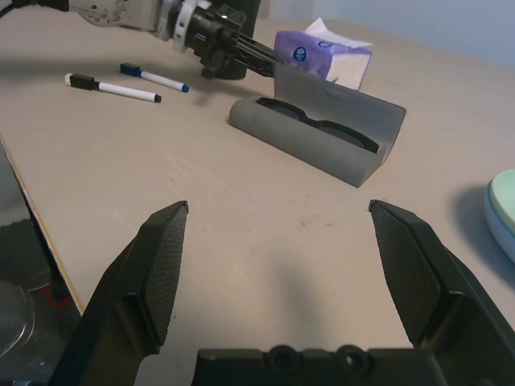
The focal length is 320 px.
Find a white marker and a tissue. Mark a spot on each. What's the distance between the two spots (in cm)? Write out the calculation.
White marker: pixel (77, 80), depth ≈ 36.0 cm
Tissue: pixel (327, 55), depth ≈ 42.3 cm
Difference in the image plane ≈ 30.7 cm
Depth difference = 42.3 − 36.0 = 6.3 cm
Total distance = √(difference in the image plane² + depth difference²) = √(30.7² + 6.3²) = 31.3 cm
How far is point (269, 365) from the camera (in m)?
0.06
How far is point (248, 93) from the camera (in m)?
0.43
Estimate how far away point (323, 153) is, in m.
0.29
